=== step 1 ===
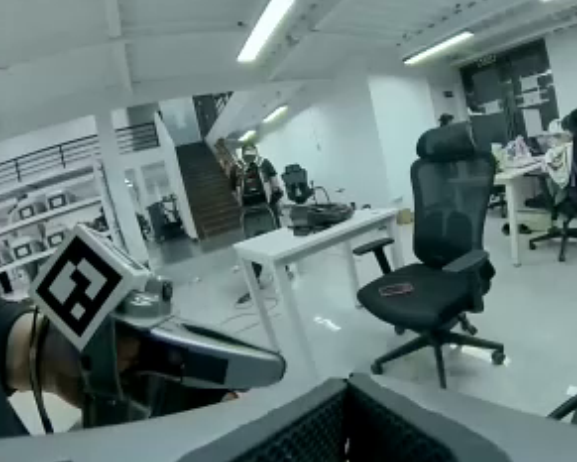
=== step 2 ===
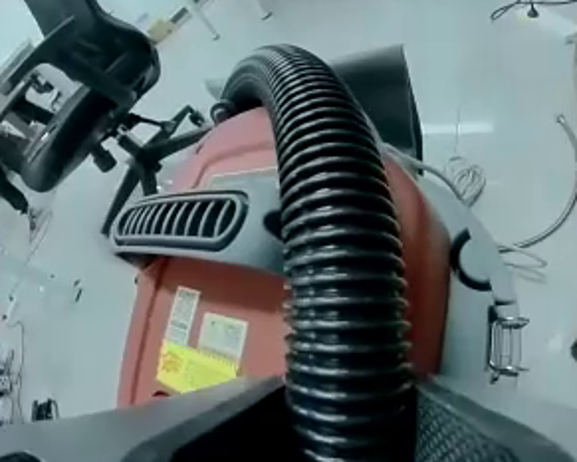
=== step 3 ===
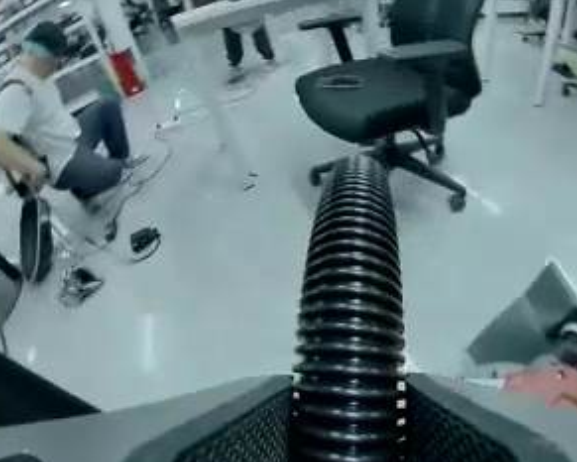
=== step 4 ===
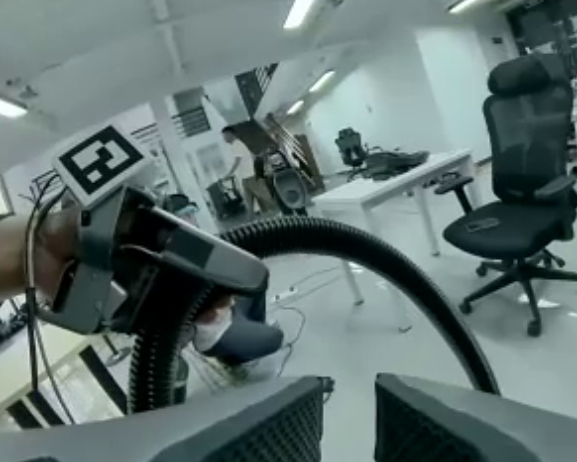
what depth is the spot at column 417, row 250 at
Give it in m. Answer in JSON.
{"result_m": 2.33}
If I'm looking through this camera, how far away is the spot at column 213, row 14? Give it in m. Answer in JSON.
{"result_m": 2.83}
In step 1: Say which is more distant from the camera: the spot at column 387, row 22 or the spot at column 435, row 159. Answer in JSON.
{"result": "spot at column 387, row 22"}
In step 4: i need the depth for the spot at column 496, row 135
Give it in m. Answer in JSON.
{"result_m": 1.30}
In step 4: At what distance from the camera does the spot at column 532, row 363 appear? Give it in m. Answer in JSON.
{"result_m": 0.88}
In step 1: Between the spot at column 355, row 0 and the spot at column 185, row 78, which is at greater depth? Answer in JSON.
{"result": "spot at column 185, row 78"}
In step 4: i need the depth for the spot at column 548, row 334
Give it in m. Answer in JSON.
{"result_m": 0.95}
